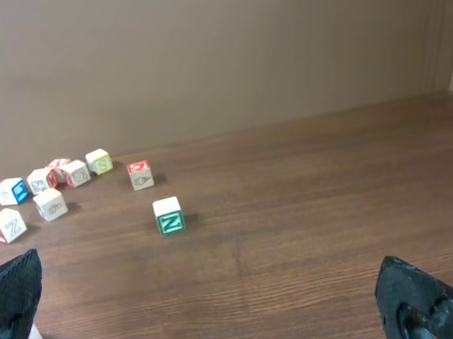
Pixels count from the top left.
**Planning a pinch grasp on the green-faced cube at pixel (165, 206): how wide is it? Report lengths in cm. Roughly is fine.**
about 3 centimeters

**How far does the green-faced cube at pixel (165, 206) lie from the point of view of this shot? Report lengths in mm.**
about 408 millimeters

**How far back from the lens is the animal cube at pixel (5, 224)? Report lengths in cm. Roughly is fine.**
about 43 centimeters

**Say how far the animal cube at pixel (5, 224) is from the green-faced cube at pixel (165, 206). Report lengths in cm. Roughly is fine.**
about 21 centimeters

